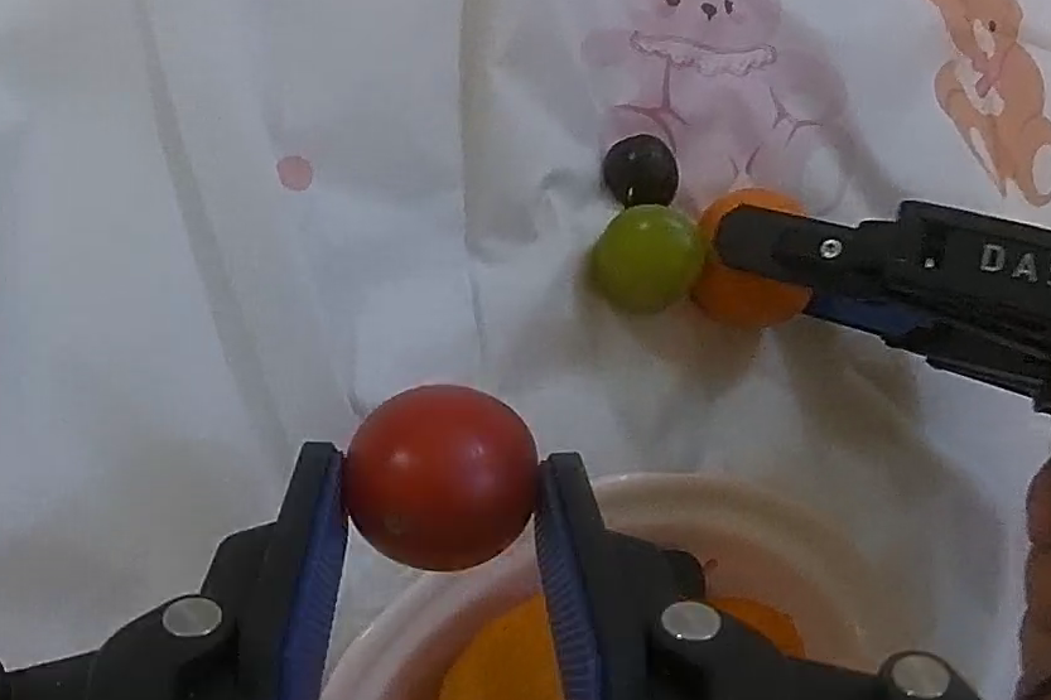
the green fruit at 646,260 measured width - 2.9 cm.
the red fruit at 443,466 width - 2.9 cm.
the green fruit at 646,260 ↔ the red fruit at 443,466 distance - 12.1 cm.
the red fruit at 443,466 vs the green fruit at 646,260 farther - The green fruit.
